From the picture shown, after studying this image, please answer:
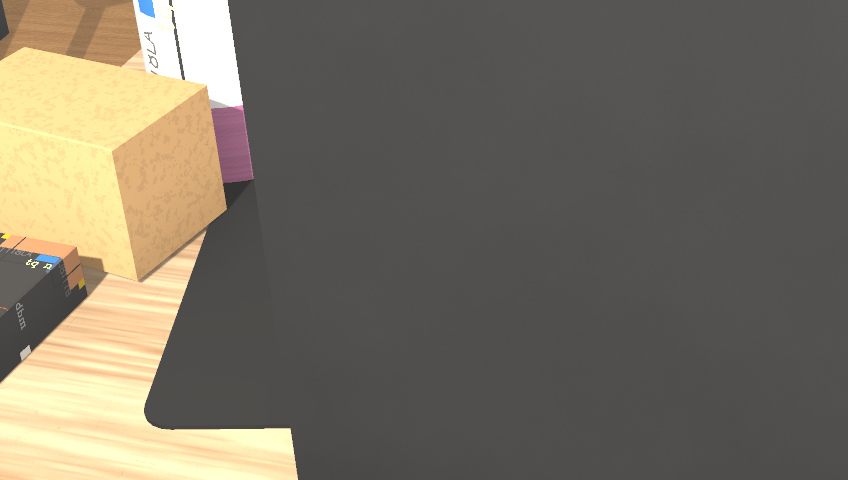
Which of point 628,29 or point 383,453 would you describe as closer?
point 628,29

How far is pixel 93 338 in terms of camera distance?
615 mm

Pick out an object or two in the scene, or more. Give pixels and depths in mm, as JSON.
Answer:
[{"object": "box", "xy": [105, 159], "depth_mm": 616}]

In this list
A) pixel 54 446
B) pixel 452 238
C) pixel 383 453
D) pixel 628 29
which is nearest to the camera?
pixel 628 29

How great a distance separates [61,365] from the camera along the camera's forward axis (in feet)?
1.971

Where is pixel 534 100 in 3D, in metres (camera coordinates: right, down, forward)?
(0.030, -0.037, 0.399)

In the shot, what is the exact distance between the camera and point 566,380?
445mm

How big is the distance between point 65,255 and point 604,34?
316mm

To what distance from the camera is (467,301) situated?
0.444m

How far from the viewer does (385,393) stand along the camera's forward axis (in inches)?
18.77

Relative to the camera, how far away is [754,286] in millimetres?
403

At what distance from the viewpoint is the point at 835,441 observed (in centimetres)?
42.0

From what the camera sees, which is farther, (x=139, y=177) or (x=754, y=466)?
(x=139, y=177)

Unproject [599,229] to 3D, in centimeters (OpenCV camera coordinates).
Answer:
(4.9, -0.3, 41.3)

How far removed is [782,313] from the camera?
40.4 cm

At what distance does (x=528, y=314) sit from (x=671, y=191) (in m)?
0.064

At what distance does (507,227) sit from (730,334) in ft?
0.226

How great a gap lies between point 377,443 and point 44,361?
0.180m
